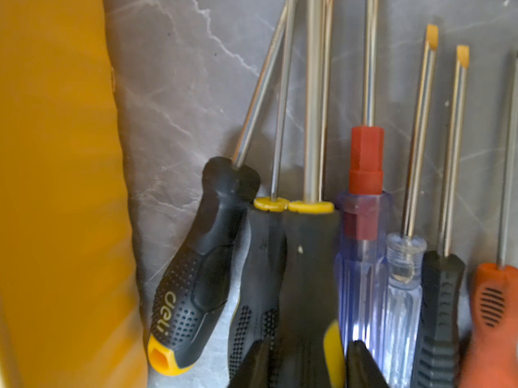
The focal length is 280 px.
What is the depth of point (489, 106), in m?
0.102
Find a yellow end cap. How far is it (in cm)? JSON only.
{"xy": [161, 359], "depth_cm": 10.9}
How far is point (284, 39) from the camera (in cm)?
10.2
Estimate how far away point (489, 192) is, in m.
0.109
